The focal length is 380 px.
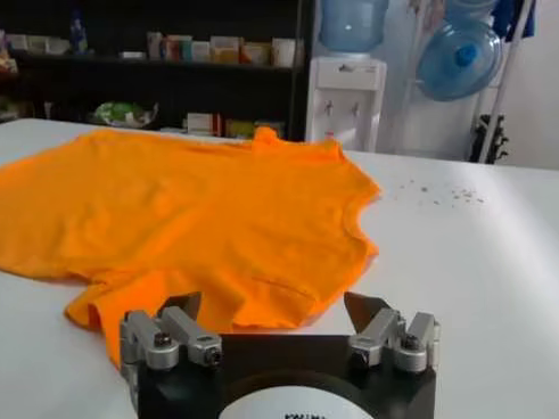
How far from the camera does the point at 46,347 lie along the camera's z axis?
25.2 cm

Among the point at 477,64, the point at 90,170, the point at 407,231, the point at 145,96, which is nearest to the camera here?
the point at 407,231

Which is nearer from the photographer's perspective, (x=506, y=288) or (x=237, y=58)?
(x=506, y=288)

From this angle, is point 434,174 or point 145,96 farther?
point 145,96

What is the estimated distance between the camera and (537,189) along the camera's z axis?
565mm

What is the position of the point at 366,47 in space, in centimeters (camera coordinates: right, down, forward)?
(34.2, -64.7, 153.1)

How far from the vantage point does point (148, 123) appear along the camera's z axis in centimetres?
202.1

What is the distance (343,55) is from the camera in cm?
156.0

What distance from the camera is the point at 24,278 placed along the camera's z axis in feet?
1.05

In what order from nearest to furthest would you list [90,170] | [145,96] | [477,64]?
[90,170] < [477,64] < [145,96]

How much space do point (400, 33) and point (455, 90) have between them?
38.4 centimetres

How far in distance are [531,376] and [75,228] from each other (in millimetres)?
425

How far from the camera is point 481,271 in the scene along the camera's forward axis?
1.215 feet

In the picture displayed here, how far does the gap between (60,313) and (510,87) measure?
6.458 ft

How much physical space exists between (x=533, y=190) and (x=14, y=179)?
746 millimetres

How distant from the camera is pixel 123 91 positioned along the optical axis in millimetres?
2092

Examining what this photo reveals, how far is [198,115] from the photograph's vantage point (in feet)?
6.43

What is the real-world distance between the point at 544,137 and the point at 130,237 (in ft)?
6.53

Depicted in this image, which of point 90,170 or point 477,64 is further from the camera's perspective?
point 477,64

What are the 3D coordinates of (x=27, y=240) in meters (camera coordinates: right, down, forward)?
(-0.261, 0.032, 0.372)

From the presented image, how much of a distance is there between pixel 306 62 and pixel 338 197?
1.38 meters

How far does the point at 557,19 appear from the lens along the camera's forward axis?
1.60 meters

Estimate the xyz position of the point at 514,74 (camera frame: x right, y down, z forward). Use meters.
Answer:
(1.016, -0.586, 1.701)
